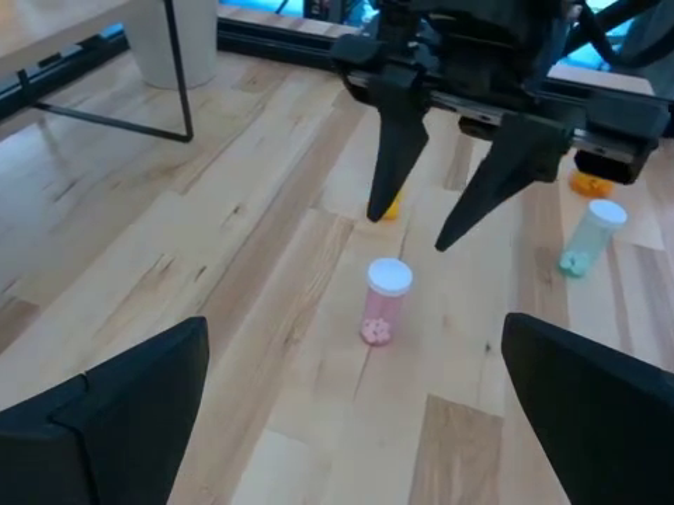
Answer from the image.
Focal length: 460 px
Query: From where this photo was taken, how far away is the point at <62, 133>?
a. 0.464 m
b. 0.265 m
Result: a
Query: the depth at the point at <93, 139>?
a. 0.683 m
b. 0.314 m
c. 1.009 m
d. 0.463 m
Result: d
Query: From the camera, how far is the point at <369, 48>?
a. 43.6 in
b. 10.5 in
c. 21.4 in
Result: b
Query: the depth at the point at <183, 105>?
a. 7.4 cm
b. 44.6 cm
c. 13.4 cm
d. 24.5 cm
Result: b
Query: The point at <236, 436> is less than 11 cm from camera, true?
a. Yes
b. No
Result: b
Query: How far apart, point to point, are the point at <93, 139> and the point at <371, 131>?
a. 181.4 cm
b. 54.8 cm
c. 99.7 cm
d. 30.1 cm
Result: d
